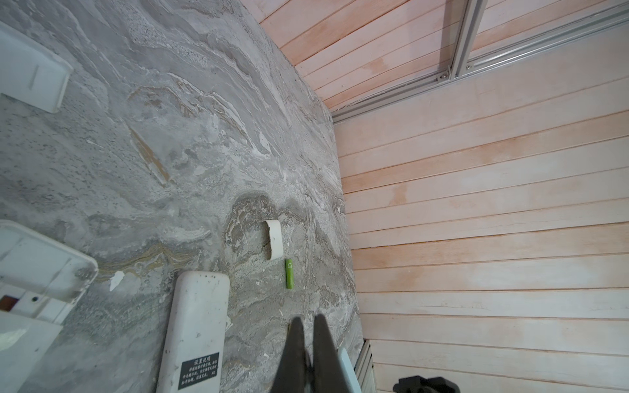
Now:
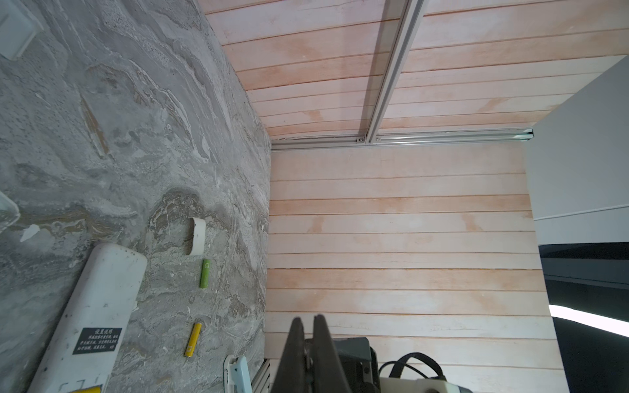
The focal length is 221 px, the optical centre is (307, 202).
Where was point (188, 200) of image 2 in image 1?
[258, 203]
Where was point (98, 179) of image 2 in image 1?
[166, 209]
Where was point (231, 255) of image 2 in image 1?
[312, 248]
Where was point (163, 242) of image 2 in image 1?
[242, 253]
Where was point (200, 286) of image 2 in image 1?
[288, 287]
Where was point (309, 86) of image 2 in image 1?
[364, 31]
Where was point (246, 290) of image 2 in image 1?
[334, 278]
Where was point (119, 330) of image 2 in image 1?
[217, 355]
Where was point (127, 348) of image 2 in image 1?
[230, 364]
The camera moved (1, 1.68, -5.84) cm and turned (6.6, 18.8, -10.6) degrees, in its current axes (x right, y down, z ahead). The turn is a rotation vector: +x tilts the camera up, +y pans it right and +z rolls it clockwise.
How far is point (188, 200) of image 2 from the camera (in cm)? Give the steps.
Same point in image 1: (258, 203)
Lens distortion: small
With the camera's turn undone = (258, 203) rotated by (-6.6, -18.8, 10.6) degrees = (171, 213)
Shift in x = 171 - 188 = -17 px
Pixels from centre = 171 - 307 = -136 px
Depth = (focal length * move right - pixels from centre * move ahead) / shift = (221 * 1 - (-136) * (-5.84)) / (-17) = (221 - 794.24) / (-17) = -573.24 / (-17) = 33.7 cm
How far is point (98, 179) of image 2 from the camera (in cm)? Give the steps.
Same point in image 1: (166, 209)
Lens distortion: small
With the camera's turn undone = (166, 209) rotated by (-6.6, -18.8, 10.6) degrees = (29, 198)
Shift in x = 29 - 98 = -69 px
Pixels from centre = 29 - 307 = -278 px
Depth = (focal length * move right - pixels from centre * move ahead) / shift = (221 * 1 - (-278) * (-5.84)) / (-69) = (221 - 1623.52) / (-69) = -1402.52 / (-69) = 20.3 cm
